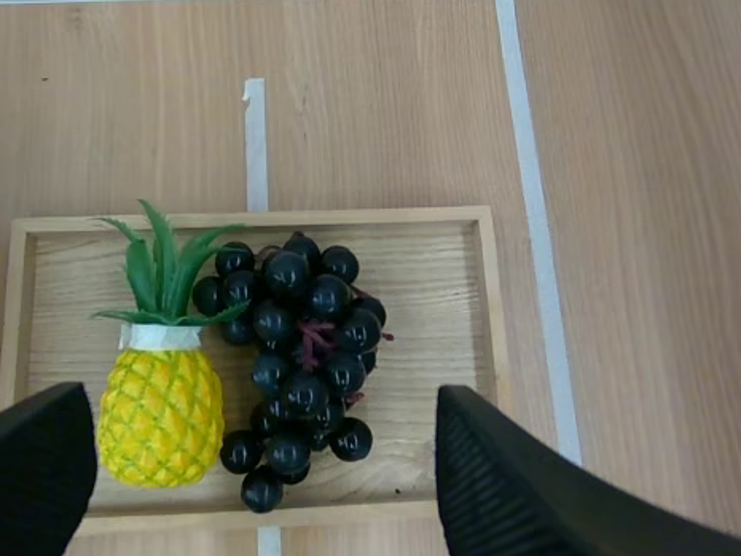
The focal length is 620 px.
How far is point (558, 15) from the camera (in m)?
0.40
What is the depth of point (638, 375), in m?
0.35
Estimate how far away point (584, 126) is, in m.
0.38
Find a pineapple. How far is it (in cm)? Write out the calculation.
Pixel: (161, 410)
Endpoints: (159, 486), (175, 247)
Apparent size = sqrt((175 - 159)^2 + (486 - 247)^2) = 240 px
Actual size: about 10.8 cm
Distance = focal length * actual size / apparent size = 620 * 10.8 / 240 = 27.9 cm
